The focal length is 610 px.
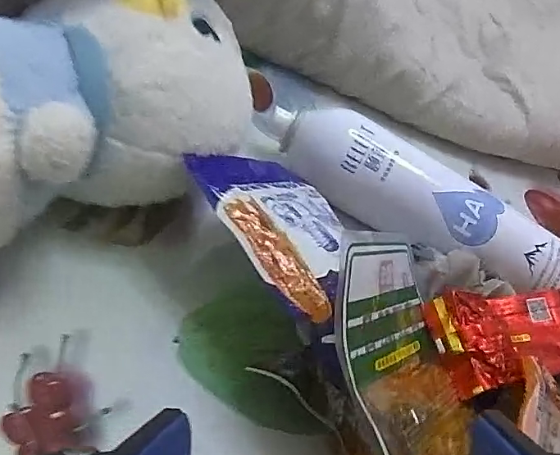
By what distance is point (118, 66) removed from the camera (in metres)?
0.250

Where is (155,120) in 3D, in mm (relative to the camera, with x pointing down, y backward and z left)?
(-46, -257, 54)

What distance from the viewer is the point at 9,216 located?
0.703 feet

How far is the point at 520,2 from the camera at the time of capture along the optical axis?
0.688 metres

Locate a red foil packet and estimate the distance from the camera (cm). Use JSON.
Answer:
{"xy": [507, 339], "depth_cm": 29.1}

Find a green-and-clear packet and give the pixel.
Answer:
(398, 411)

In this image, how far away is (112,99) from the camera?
0.817 feet

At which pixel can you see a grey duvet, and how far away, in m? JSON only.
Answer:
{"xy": [456, 35], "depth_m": 0.565}

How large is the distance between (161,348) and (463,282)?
0.539ft

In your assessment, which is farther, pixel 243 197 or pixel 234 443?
pixel 243 197

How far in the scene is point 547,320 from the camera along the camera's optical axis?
322mm

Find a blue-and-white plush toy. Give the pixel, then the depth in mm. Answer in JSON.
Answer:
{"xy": [4, 133], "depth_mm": 198}

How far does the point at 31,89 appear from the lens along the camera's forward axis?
0.211 m

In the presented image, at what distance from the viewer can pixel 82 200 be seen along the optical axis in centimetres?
27.8

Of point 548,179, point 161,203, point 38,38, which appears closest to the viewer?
point 38,38

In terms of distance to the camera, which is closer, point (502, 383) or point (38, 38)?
point (38, 38)

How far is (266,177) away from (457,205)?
0.416 feet

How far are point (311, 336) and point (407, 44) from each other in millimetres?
307

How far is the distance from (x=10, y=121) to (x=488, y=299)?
9.82 inches

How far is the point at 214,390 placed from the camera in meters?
0.263

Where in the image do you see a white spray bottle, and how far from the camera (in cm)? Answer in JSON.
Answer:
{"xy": [416, 184], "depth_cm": 36.4}

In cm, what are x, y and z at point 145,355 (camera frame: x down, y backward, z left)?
(5.5, -26.1, 6.0)
